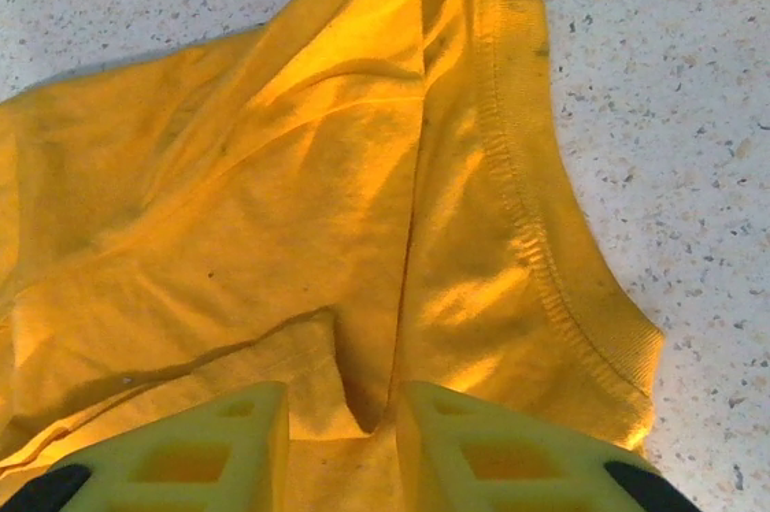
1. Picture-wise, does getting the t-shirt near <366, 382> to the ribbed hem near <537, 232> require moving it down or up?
up
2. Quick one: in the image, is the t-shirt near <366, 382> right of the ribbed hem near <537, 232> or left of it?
left
